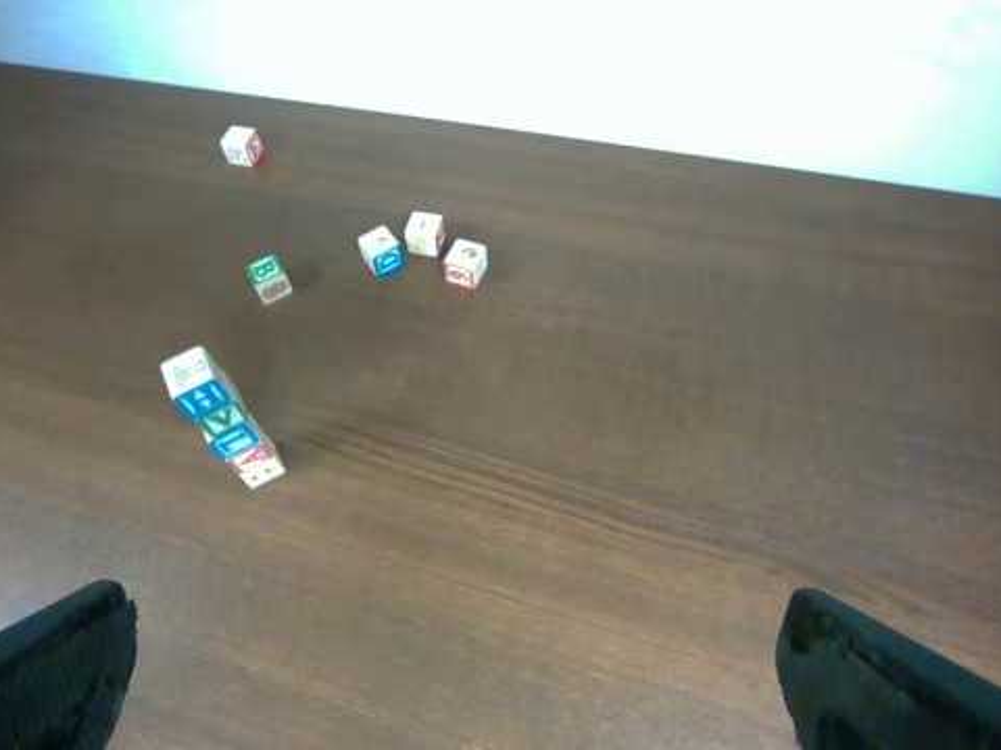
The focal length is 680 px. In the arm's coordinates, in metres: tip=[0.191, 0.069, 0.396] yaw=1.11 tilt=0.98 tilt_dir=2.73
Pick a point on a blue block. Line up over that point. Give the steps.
Blue block: pixel (201, 398)
Where the gripper would land: (506, 748)
Error right in the image ≈ -0.188 m
Error up in the image ≈ 0.195 m
Image right, in the arm's axes = (cos(yaw), sin(yaw)) = (cos(1.11), sin(1.11)) = (0.445, 0.896)
Image up, in the arm's axes = (-sin(yaw), cos(yaw)) = (-0.896, 0.445)
Move = error right × image right + error up × image up = -0.188 × (0.445, 0.896) + 0.195 × (-0.896, 0.445) = (-0.258, -0.082) m
New position = tip + move = (0.191, 0.069) + (-0.258, -0.082) = (-0.067, -0.013) m
Length of the move = √((-0.258)² + (-0.082)²) = 0.271 m
Lined up before moving (within 0.02 m)? 0.271 ≥ 0.02, so no
